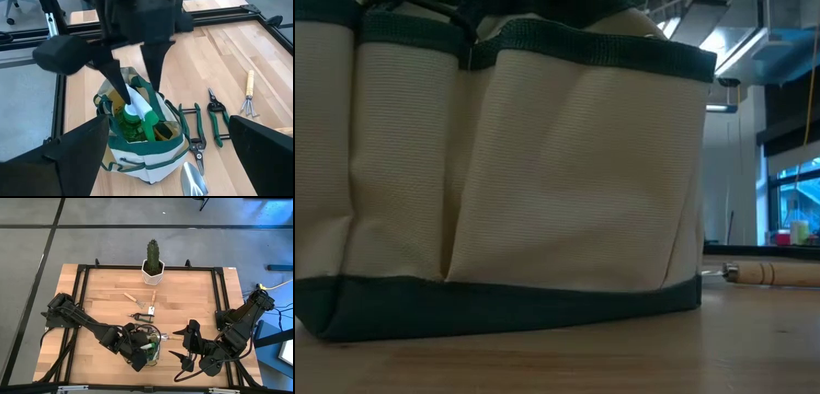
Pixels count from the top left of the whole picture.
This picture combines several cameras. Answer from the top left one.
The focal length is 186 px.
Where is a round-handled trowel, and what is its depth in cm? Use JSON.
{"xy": [192, 178], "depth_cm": 37.3}
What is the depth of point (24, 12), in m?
2.17
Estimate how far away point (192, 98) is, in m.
0.50
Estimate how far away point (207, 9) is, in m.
0.73
